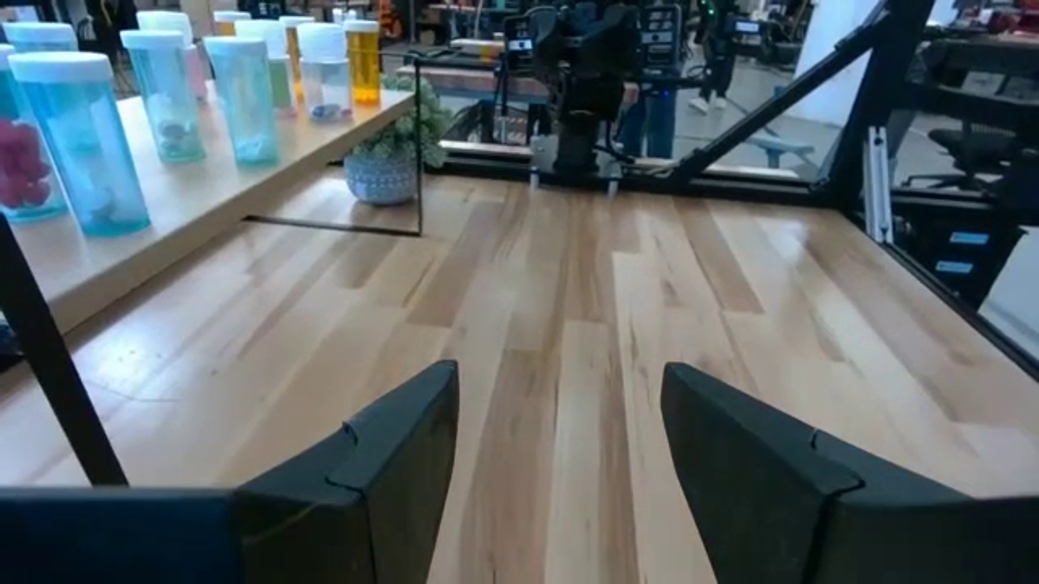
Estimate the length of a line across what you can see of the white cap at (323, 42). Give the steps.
Physical size ≈ 3.0 cm
Opposite edges: (299, 42), (344, 42)
Size in pixels = 344 − 299 = 45 px
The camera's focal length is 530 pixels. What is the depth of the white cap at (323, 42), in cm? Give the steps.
Depth = focal length × physical size ÷ size in pixels = 530 × 3.0 ÷ 45 = 35.3 cm
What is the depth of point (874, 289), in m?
0.51
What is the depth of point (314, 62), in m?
0.36
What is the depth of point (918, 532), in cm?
4.9
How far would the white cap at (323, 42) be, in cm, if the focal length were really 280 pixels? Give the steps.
Depth = focal length × physical size ÷ size in pixels = 280 × 3.0 ÷ 45 = 18.7 cm
